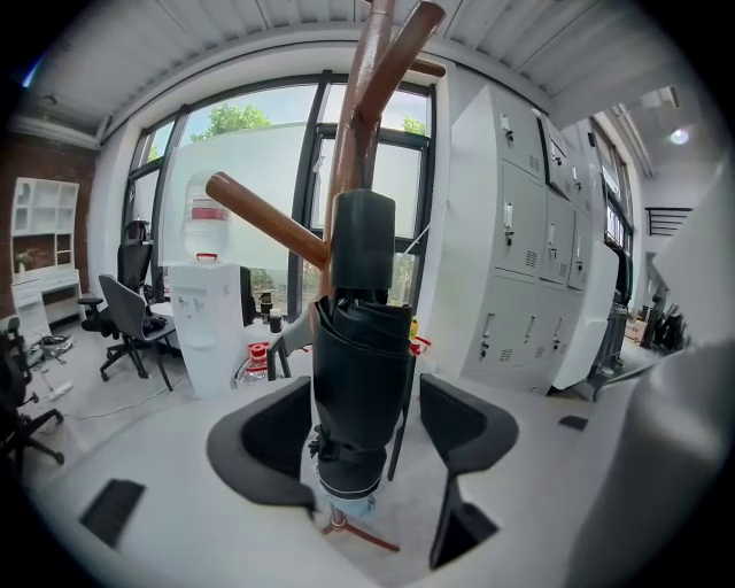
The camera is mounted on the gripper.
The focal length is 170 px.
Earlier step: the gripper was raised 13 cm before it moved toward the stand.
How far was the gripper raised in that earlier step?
The gripper was raised 13 cm.

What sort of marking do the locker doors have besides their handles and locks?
The locker doors have small groups of horizontal vent slits.

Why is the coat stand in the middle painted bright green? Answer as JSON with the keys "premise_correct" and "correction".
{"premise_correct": false, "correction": "The coat stand is brown, not bright green."}

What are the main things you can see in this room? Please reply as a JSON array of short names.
["folded umbrella", "wooden coat stand", "gripper fingers", "water dispenser", "lockers", "office chairs", "windows", "white shelving unit"]

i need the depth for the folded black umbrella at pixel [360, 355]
~3.3 inches

